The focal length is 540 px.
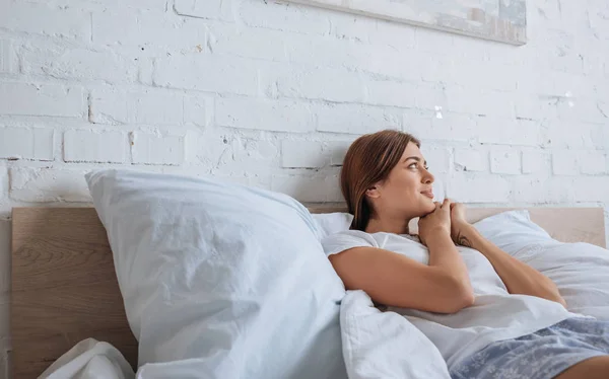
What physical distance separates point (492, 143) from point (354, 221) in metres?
0.61

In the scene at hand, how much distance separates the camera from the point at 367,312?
37.0 inches

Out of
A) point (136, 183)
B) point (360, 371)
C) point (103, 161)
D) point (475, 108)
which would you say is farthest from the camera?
point (475, 108)

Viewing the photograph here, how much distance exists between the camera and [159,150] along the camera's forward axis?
121 cm

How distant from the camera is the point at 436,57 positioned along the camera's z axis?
160 cm

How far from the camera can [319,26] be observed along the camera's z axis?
55.9 inches

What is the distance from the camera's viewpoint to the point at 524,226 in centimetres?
147

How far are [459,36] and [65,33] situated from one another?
110 cm

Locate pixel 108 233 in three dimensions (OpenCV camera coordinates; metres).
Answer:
(-0.36, 0.08, 0.99)

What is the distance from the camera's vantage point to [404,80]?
154 cm

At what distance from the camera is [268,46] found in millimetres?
1352

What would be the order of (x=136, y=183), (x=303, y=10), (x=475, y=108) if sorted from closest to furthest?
(x=136, y=183)
(x=303, y=10)
(x=475, y=108)

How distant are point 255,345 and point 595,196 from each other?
4.92 ft

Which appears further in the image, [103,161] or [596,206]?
[596,206]

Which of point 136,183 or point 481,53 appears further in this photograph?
point 481,53

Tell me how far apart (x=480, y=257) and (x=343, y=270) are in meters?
0.33

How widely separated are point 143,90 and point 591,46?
154 centimetres

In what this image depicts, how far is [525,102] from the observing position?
5.71 feet

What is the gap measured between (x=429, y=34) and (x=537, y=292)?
83 centimetres

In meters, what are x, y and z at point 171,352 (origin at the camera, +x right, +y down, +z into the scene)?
(-0.20, 0.25, 0.82)

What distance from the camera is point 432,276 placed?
3.32 ft

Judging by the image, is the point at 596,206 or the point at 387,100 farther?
the point at 596,206

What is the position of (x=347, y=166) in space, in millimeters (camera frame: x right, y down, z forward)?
(108, -57, 1363)
